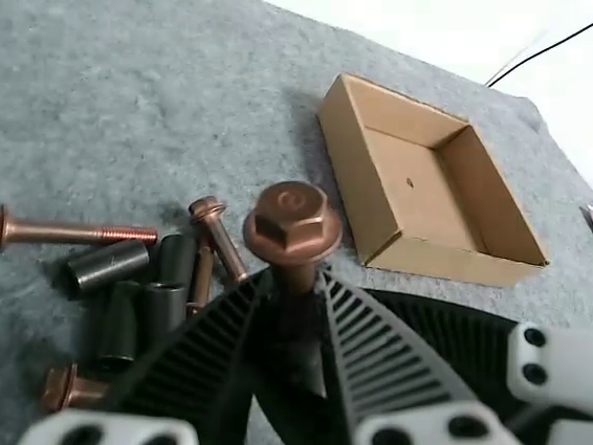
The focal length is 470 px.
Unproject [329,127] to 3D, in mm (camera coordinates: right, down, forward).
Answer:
(25, -73, 361)

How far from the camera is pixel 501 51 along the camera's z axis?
62.8 centimetres

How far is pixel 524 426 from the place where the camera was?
10.8cm

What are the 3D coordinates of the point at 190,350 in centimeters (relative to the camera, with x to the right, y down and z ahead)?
(-2.1, 2.6, 9.6)

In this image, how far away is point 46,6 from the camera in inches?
11.72

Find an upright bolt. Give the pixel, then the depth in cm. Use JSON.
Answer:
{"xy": [290, 220], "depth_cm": 9.3}

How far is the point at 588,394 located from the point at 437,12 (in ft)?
1.740

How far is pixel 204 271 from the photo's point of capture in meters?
0.233

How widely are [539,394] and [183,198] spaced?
20.2 cm

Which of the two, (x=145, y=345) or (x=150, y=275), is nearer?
(x=145, y=345)

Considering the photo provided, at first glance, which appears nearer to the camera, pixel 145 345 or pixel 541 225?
pixel 145 345

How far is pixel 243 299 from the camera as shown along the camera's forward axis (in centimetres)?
11.6

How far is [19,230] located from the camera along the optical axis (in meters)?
0.197

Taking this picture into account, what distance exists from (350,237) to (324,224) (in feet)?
0.715

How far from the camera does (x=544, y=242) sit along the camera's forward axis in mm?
449

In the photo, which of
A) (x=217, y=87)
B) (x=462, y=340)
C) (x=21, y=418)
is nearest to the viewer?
(x=462, y=340)

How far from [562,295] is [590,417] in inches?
13.62

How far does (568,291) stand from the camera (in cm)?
41.7
